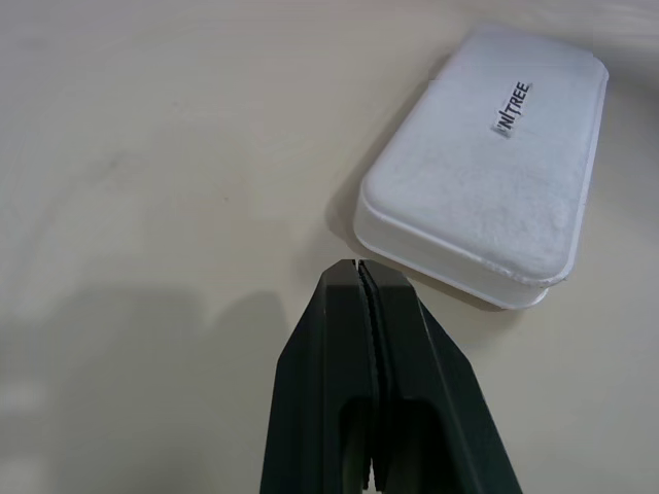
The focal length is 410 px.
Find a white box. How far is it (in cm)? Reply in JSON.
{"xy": [472, 198], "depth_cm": 14.6}
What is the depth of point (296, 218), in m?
0.176
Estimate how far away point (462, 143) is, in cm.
16.3
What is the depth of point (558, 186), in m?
0.153
